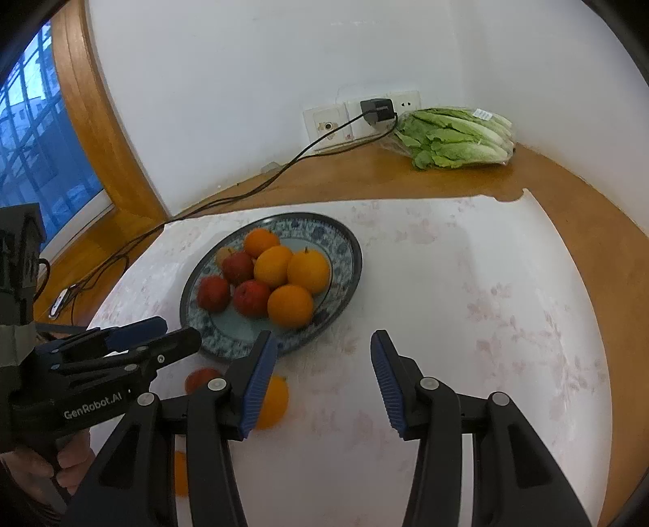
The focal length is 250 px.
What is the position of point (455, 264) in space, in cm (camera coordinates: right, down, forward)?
(11.2, -0.7, 19.2)

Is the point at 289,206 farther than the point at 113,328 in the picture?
Yes

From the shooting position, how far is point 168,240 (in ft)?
1.196

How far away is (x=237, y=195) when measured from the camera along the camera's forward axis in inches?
16.42

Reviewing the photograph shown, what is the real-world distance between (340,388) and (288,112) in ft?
1.504

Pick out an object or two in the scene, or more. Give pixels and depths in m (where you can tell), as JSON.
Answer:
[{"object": "charger", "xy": [377, 111], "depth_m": 0.371}, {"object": "red apple", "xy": [200, 376], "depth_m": 0.147}, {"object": "blue patterned plate", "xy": [344, 243], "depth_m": 0.222}, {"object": "window", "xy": [36, 150]}]

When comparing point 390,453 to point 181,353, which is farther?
point 181,353

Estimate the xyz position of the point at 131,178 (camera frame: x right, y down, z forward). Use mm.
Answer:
(-371, -181, 354)

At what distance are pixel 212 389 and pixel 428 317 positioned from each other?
147 millimetres

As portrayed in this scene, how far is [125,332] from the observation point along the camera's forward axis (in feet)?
0.469

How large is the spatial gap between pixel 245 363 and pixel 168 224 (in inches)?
17.27

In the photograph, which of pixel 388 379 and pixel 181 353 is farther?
pixel 181 353

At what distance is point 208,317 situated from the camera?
20.8cm

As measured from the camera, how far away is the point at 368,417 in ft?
0.430

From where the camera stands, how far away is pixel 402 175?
12.85 inches

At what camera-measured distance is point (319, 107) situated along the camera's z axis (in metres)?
0.406

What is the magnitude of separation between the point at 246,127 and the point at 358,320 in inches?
16.14

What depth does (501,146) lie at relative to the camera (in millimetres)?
269
